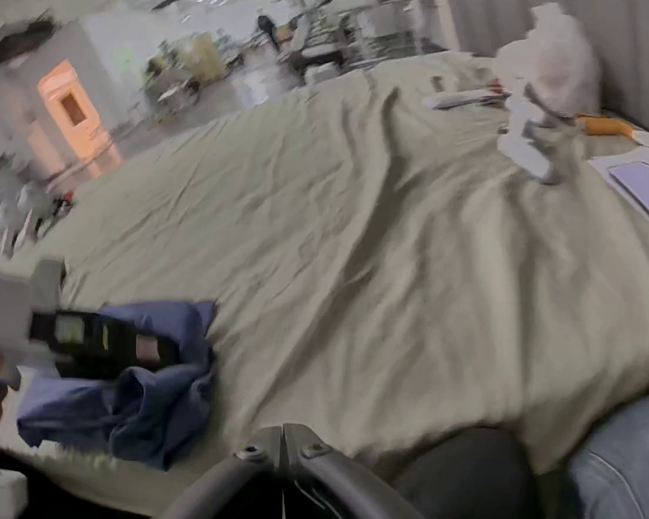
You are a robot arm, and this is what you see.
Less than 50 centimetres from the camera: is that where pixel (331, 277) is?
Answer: Yep.
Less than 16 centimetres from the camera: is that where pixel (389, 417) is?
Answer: Nope.
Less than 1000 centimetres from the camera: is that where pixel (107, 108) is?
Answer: Yep.
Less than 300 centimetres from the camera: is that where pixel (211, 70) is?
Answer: Nope.
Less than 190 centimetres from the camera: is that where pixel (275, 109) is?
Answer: Yep.
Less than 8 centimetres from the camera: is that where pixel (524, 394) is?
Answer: Nope.
